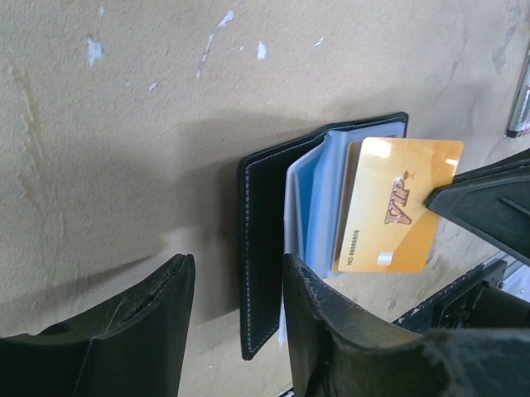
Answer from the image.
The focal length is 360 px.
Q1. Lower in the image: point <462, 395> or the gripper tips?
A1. point <462, 395>

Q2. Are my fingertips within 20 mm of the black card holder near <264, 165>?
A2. no

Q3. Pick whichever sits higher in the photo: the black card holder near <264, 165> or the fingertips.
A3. the black card holder near <264, 165>

